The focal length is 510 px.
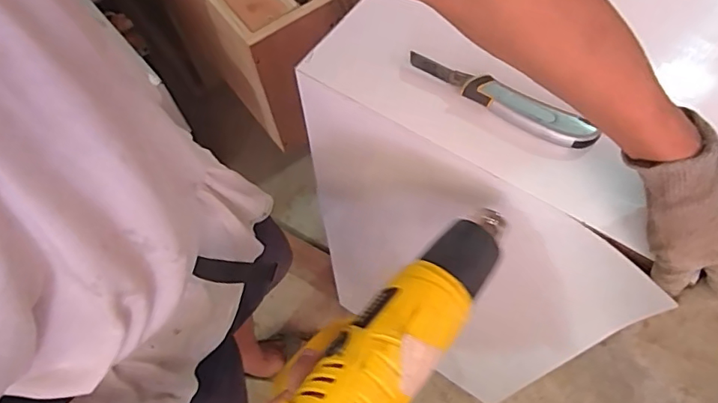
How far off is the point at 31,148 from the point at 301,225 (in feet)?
3.859

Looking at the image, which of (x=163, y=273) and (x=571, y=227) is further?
(x=571, y=227)

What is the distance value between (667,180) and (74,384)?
48.8 centimetres

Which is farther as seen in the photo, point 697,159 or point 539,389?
point 539,389

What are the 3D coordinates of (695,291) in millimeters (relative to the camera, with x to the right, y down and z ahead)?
(281, 76, 430)

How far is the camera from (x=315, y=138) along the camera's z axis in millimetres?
638

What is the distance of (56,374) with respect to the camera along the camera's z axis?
0.410 meters

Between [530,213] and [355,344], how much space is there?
21.7 centimetres

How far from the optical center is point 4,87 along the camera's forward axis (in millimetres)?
219

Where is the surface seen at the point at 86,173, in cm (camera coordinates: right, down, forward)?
(-15.0, -1.5, 28.2)

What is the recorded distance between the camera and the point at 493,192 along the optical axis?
0.505 m

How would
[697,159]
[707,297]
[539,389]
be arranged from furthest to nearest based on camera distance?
[539,389] → [707,297] → [697,159]

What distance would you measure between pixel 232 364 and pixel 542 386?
2.622 feet

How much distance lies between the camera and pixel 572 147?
49.6 centimetres

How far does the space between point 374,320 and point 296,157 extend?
3.618 feet

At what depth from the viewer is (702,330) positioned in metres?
1.228

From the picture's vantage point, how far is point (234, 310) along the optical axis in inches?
24.79

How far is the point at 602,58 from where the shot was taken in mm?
318

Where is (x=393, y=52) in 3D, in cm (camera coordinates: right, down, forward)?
(3.7, -16.1, 55.8)

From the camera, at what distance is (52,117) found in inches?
9.68

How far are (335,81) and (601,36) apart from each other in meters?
0.292

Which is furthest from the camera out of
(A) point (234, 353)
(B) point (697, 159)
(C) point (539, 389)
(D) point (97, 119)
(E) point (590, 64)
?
(C) point (539, 389)
